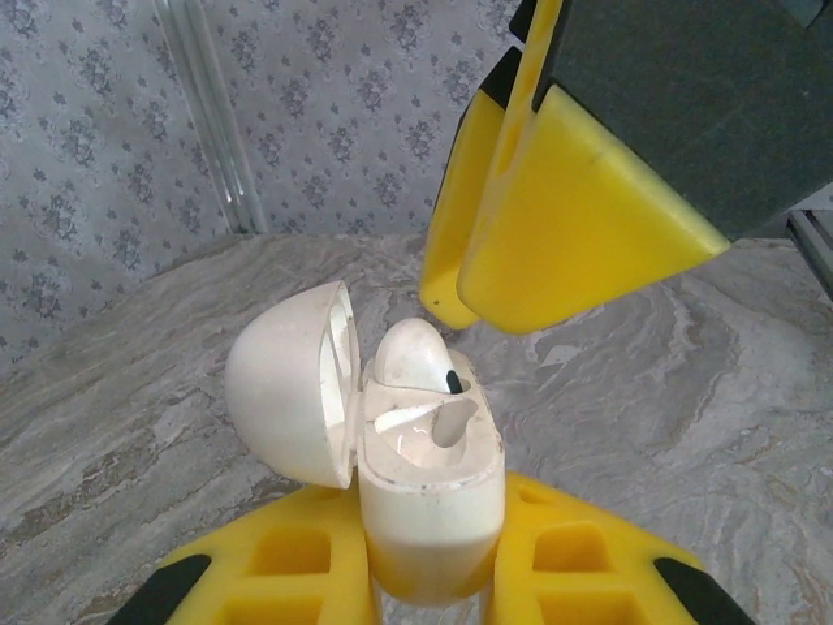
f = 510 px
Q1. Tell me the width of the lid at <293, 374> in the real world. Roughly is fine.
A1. 17 millimeters

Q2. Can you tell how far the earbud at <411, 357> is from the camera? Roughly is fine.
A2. 73 millimeters

